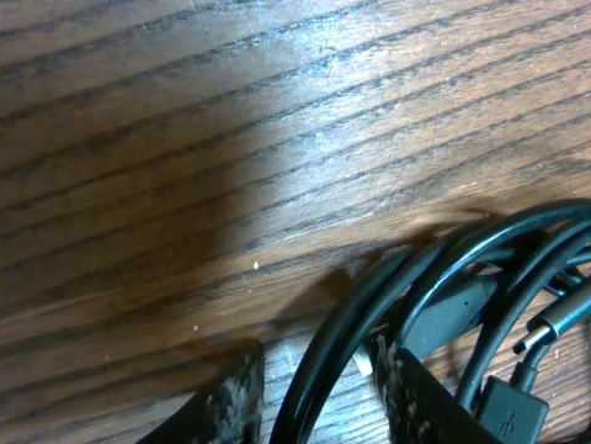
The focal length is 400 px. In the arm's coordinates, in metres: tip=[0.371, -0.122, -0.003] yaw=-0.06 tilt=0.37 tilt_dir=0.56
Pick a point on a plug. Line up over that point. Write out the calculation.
Plug: pixel (511, 412)
Where the gripper would land: (326, 364)
Offset right in the image: about 0.044 m
Offset up in the image: about -0.012 m
Image right, in the arm's axes = (cos(yaw), sin(yaw)) = (cos(-0.06), sin(-0.06)) = (0.998, -0.060)
Image up, in the arm's axes = (-sin(yaw), cos(yaw)) = (0.060, 0.998)
Move = offset right * image right + offset up * image up = 0.044 * (0.998, -0.060) + (-0.012) * (0.060, 0.998) = (0.043, -0.015) m
Target = tip + move = (0.371, -0.122) + (0.043, -0.015) = (0.414, -0.137) m
Distance to move = sqrt(0.043^2 + (-0.015)^2) = 0.046 m
Lined up to begin with (within 0.02 m)? 0.046 >= 0.02, so no
